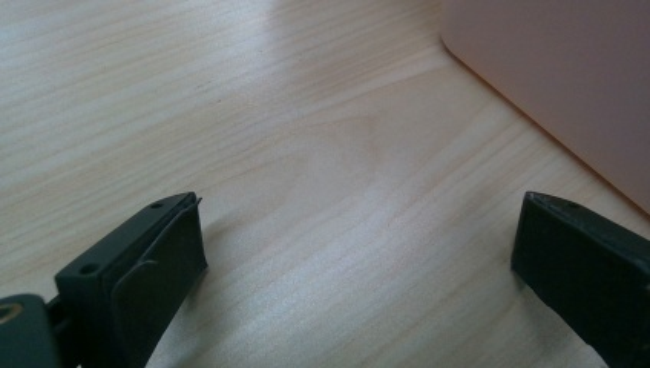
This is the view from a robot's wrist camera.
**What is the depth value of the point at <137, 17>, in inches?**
5.8 inches

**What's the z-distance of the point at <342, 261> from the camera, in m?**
0.099 metres

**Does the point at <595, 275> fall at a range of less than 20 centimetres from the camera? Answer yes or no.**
Yes

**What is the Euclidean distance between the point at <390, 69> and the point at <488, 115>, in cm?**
4.2 centimetres

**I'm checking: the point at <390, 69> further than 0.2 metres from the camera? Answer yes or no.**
No

